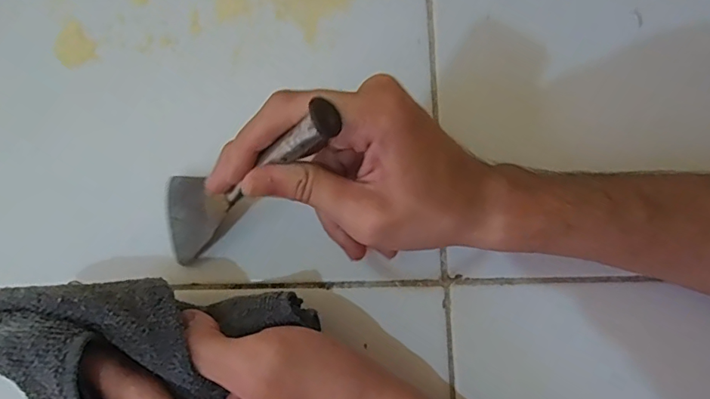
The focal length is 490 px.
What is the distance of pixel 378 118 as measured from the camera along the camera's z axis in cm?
21.1

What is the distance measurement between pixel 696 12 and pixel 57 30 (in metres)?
0.424

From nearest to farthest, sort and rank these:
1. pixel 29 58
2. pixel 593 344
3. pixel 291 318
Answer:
pixel 291 318
pixel 593 344
pixel 29 58

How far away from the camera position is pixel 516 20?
32.9cm

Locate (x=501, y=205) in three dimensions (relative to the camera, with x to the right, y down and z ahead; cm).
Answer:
(7.2, 0.3, 24.0)

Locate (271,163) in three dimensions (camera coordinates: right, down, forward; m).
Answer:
(-0.039, -0.017, 0.228)

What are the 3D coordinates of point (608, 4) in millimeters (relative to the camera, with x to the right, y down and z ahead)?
(172, -132, 331)

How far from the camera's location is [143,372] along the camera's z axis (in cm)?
20.3

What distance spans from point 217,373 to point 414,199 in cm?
11.2

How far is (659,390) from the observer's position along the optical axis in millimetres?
277

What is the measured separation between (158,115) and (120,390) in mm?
173

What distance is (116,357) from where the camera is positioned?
0.660 feet

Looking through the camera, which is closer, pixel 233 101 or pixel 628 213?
pixel 628 213

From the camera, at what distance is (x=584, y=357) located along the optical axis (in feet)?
0.936

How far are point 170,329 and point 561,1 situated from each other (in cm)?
31.4

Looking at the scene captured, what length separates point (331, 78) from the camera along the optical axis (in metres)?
0.316

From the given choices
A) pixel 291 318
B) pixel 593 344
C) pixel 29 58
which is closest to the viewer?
pixel 291 318

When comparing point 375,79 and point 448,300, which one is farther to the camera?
point 448,300

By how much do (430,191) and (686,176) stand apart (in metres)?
0.152

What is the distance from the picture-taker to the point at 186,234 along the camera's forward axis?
0.926 feet

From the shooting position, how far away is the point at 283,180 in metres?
0.226

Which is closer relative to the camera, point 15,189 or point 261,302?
point 261,302

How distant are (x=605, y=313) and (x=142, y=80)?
31.9 cm
